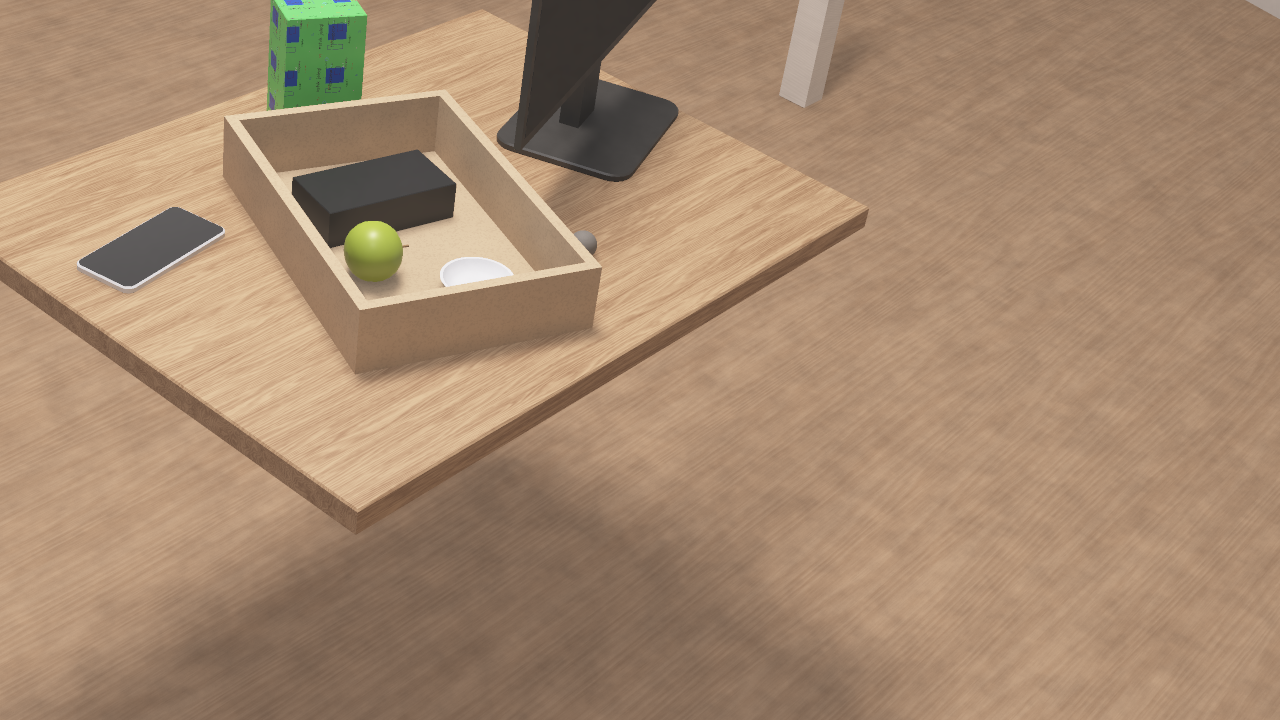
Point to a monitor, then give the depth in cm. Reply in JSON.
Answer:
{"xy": [594, 108], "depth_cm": 226.1}

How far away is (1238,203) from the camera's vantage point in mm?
4062

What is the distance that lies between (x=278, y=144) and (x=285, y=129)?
19mm

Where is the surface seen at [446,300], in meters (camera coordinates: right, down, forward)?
(-0.186, -0.057, 1.776)

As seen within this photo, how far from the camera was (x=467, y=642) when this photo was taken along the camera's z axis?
8.586 feet

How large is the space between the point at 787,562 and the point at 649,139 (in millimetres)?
890

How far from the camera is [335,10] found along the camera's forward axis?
2052 mm

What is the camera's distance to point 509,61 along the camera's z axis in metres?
2.351

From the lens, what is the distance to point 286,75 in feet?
6.746

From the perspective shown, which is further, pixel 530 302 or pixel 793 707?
pixel 793 707

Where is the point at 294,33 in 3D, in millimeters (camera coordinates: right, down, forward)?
(-379, -358, 2030)

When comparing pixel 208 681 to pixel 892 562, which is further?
pixel 892 562

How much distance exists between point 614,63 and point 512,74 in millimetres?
1865

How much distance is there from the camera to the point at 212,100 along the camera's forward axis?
375.4 centimetres

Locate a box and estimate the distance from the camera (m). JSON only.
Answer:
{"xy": [375, 195], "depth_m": 1.952}

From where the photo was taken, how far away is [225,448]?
2.880m

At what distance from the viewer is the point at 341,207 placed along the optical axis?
1.923 meters

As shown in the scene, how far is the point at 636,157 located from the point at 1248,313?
1941 mm

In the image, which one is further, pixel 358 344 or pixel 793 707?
pixel 793 707
